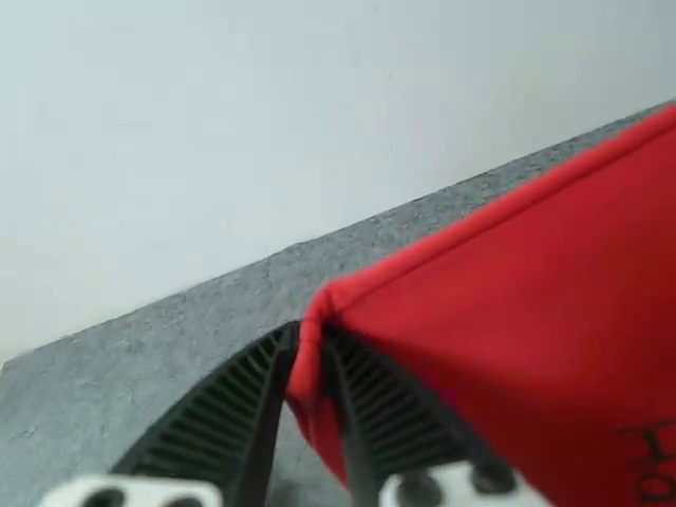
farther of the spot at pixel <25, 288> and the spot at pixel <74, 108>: spot at pixel <25, 288>
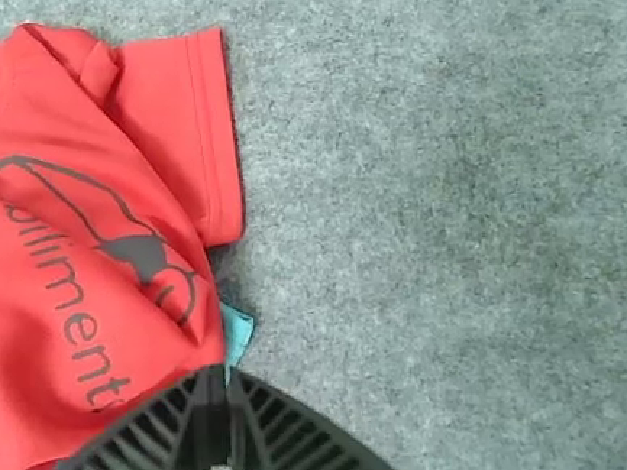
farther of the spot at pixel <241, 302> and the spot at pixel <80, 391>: spot at pixel <241, 302>
